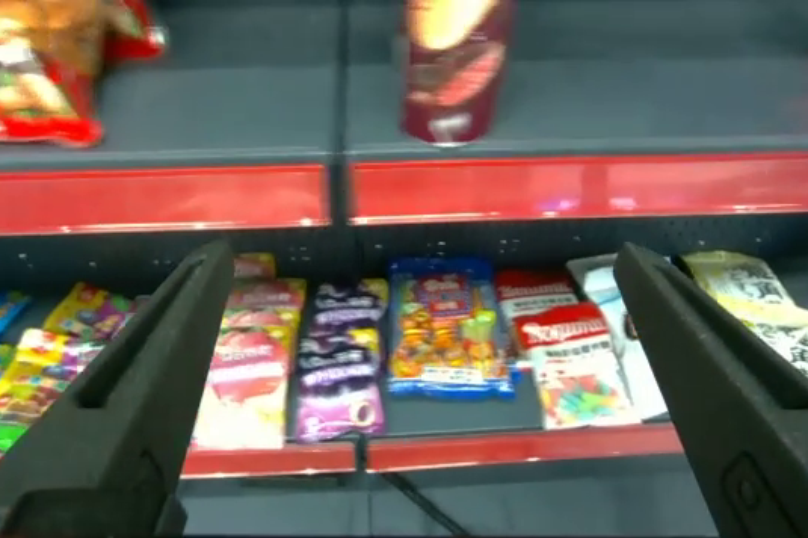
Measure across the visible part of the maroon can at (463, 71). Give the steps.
Actual size ≈ 5.8 cm
Endpoints: (405, 70), (501, 73)
Apparent size = √((501 - 405)² + (73 - 70)²) = 96 px
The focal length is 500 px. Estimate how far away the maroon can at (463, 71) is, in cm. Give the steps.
Depth = focal length · actual size / apparent size = 500 · 5.8 / 96 = 30.2 cm
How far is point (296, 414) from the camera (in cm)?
63.7
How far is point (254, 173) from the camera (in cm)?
32.0
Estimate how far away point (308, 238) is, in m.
0.758
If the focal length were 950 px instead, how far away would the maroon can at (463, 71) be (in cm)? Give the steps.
Depth = focal length · actual size / apparent size = 950 · 5.8 / 96 = 57.4 cm
